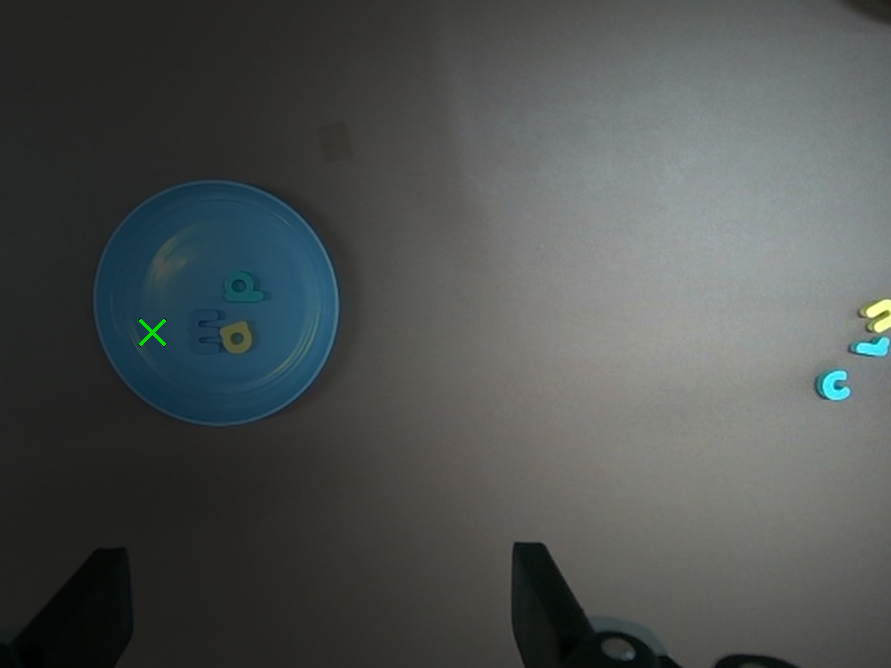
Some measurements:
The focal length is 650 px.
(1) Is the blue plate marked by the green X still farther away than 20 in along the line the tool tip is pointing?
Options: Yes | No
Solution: No
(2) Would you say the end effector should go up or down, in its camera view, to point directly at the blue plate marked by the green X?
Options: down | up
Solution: up
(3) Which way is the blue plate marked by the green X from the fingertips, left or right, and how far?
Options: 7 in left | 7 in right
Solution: 7 in left
